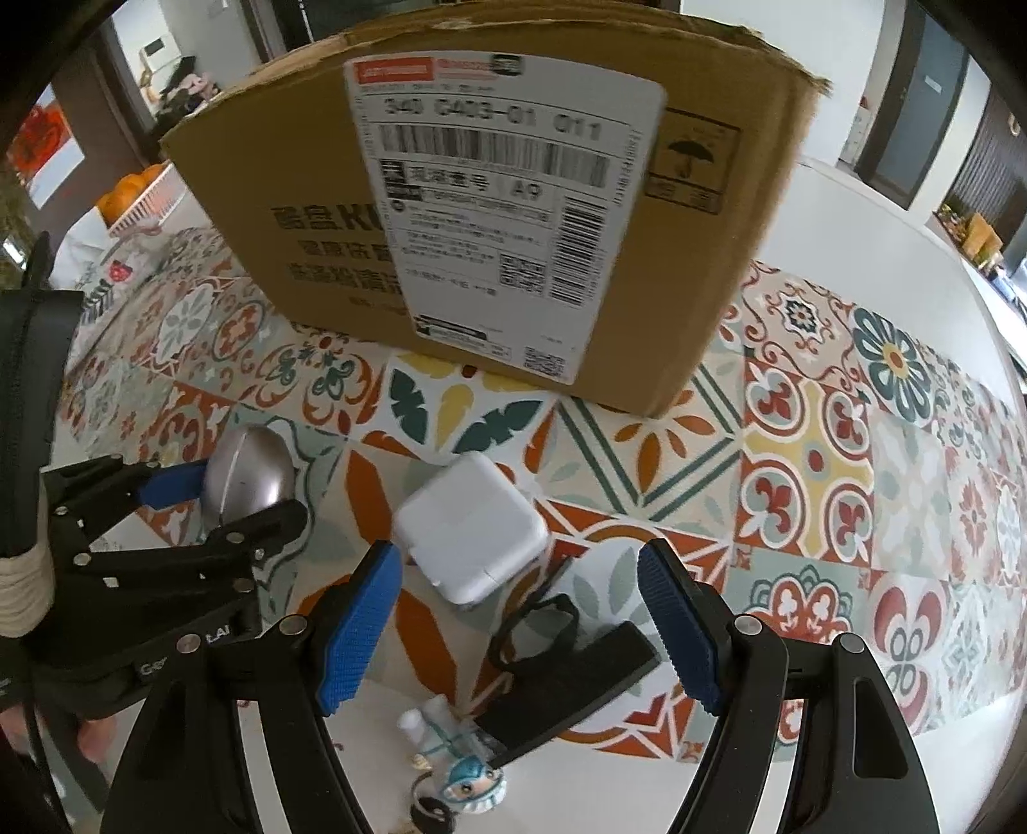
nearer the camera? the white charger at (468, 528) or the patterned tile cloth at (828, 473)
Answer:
The white charger
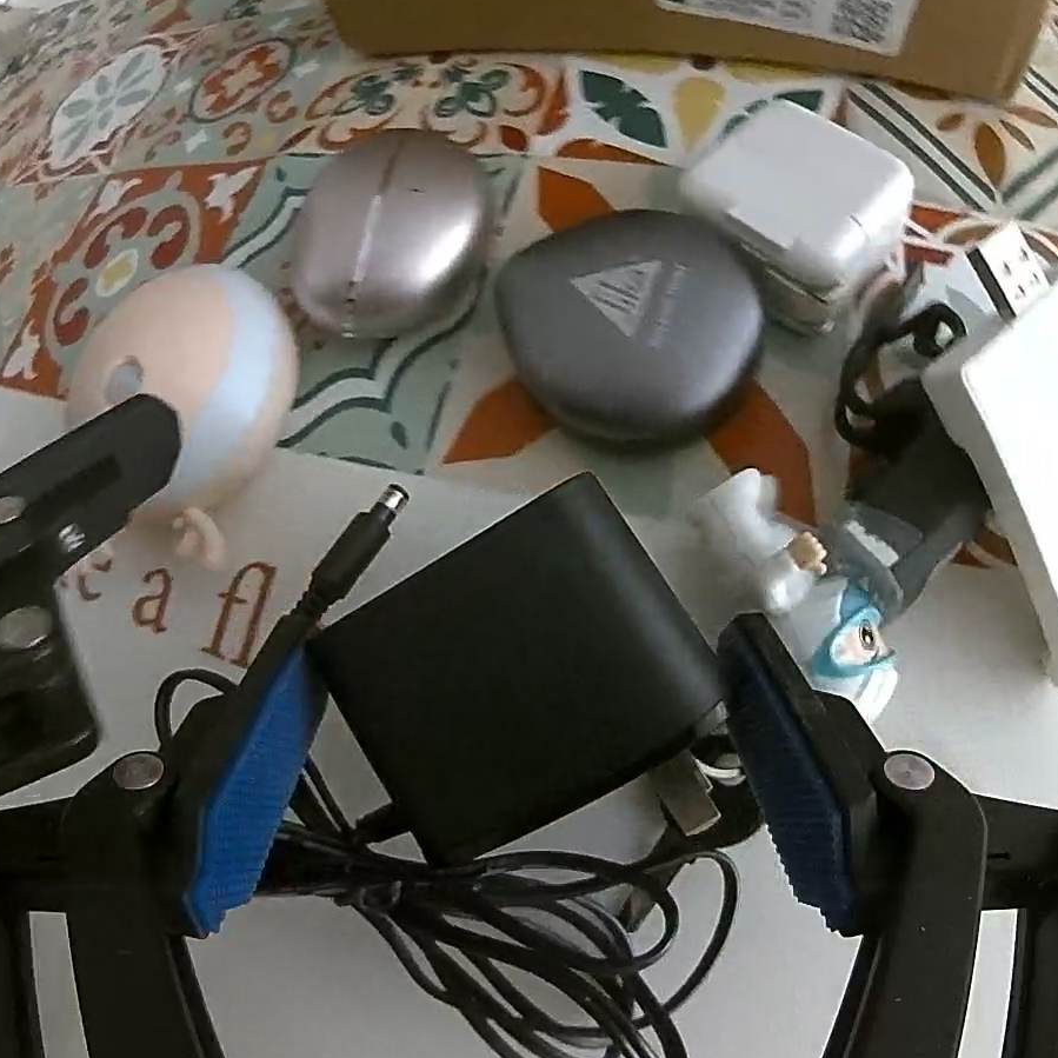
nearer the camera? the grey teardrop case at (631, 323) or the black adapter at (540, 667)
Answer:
The black adapter
